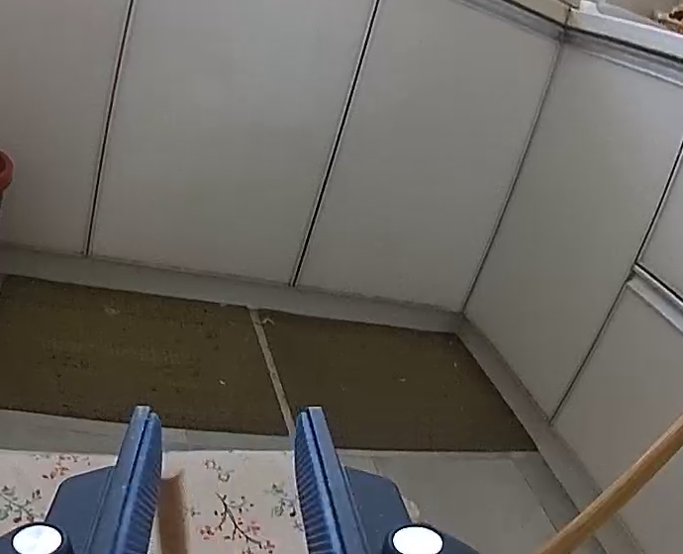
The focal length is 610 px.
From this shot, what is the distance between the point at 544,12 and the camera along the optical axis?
1.061 m

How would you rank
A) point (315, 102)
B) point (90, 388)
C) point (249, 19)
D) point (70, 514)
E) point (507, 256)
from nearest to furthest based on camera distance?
point (70, 514) → point (90, 388) → point (249, 19) → point (315, 102) → point (507, 256)

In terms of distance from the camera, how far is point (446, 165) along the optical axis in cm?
117.4

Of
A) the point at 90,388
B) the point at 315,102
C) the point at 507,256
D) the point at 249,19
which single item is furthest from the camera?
the point at 507,256

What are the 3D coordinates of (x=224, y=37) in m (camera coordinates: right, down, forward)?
(-0.183, -0.396, 0.940)

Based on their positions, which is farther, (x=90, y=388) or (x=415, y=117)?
(x=415, y=117)

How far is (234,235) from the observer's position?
3.694 feet

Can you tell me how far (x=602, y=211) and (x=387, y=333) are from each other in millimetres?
539

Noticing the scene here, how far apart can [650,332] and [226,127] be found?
0.779 meters

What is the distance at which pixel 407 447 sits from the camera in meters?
1.006

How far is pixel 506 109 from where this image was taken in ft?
3.779

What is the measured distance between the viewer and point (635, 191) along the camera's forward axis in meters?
0.928

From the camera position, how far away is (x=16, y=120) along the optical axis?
35.33 inches

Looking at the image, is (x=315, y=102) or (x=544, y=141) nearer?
(x=315, y=102)

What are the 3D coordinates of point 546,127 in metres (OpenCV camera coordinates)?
(0.420, -0.295, 1.158)

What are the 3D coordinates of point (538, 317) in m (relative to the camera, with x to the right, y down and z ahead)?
(0.379, 0.075, 1.125)

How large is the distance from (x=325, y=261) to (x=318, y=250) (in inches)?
1.22

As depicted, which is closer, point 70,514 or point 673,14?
point 70,514

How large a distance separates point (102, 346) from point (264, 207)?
38.7 centimetres

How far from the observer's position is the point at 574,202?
1.069 metres

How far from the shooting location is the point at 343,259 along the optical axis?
121.9 centimetres

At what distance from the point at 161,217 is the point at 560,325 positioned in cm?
75.1

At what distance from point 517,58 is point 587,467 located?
755mm
